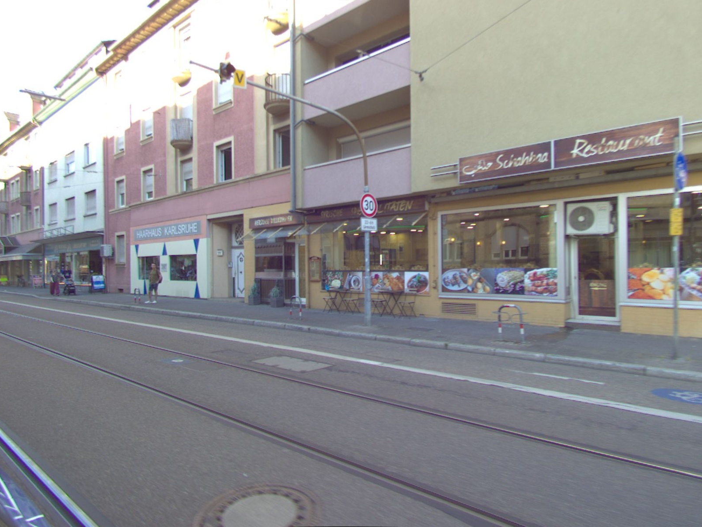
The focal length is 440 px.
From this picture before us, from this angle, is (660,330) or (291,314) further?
(291,314)

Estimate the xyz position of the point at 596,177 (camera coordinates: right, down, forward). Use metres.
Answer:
(5.10, -1.74, 9.17)

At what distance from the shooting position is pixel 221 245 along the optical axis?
1949cm

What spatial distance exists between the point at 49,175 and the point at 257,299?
2846 centimetres

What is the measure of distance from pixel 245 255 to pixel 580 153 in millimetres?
13925

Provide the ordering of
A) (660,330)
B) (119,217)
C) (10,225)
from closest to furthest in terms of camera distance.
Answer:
(660,330), (119,217), (10,225)

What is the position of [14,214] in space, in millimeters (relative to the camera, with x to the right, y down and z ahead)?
(-32297, -4601, 41567)

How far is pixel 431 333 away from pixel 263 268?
953 cm

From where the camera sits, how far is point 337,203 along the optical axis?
1340cm

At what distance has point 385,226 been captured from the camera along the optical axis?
12040mm

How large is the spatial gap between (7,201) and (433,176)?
50.4 metres

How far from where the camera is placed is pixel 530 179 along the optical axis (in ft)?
33.0

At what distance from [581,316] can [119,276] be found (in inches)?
973

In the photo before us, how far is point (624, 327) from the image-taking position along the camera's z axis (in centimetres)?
907

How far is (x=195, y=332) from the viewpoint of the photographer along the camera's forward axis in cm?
1077

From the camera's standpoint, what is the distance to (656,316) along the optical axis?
8760 millimetres

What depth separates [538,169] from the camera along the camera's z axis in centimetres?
925

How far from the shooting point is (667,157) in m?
8.16

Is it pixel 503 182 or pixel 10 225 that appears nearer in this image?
pixel 503 182

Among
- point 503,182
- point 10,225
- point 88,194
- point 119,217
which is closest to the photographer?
point 503,182

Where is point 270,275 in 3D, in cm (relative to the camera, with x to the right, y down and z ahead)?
(-305, 44, 1649)

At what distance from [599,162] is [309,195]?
834cm
